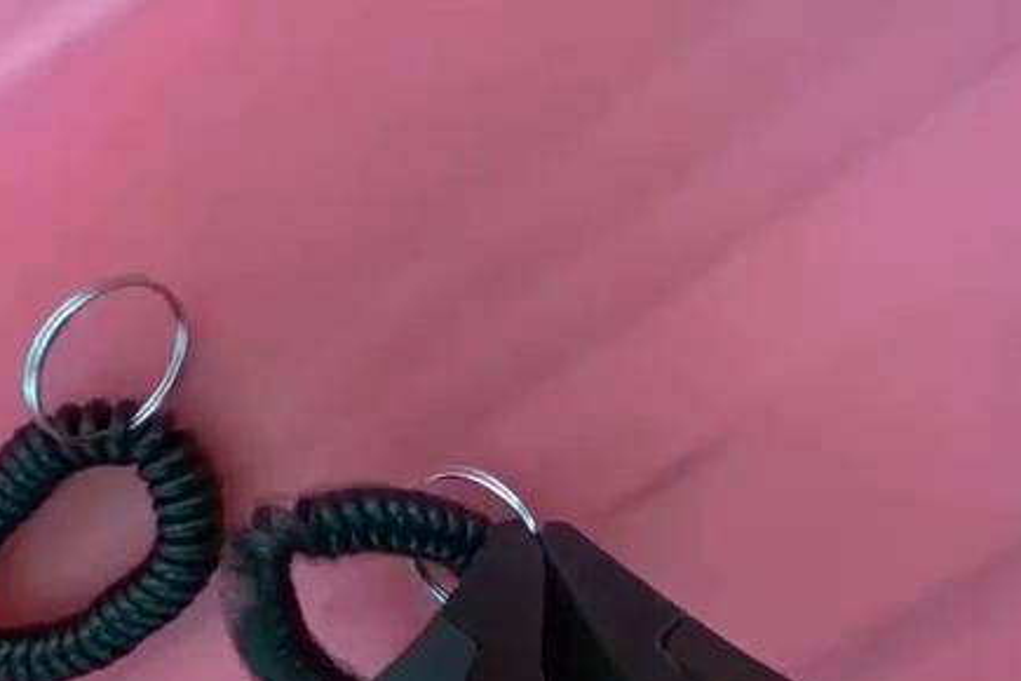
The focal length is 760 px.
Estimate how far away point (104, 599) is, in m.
0.118
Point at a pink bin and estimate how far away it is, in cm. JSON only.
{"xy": [733, 261], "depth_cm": 10.4}
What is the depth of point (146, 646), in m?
0.124
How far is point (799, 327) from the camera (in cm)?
10.5
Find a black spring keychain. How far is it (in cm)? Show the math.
Location: (102, 433)
Edge pixels: (0, 450), (214, 568)
Apparent size = sqrt((214 - 0)^2 + (568 - 450)^2) = 244 px
Physical size ≈ 3.6 cm
Depth = focal length * physical size / apparent size = 760 * 3.6 / 244 = 11.2 cm
